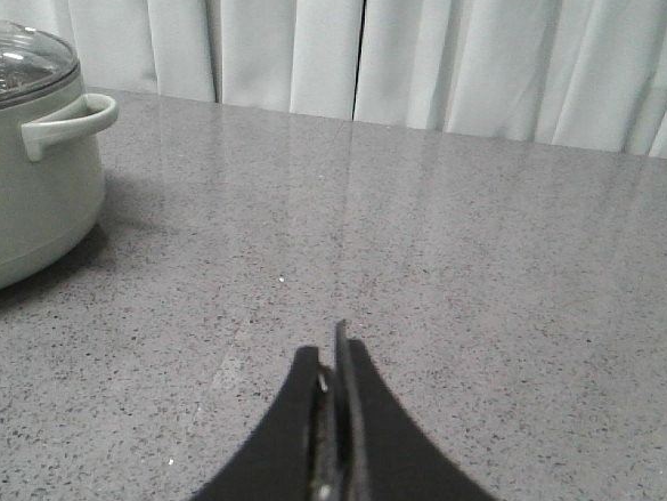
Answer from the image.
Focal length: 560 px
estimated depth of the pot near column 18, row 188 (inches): 14
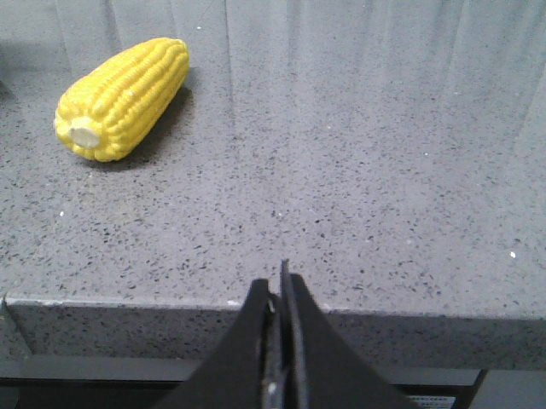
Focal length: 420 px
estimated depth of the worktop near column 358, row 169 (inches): 10
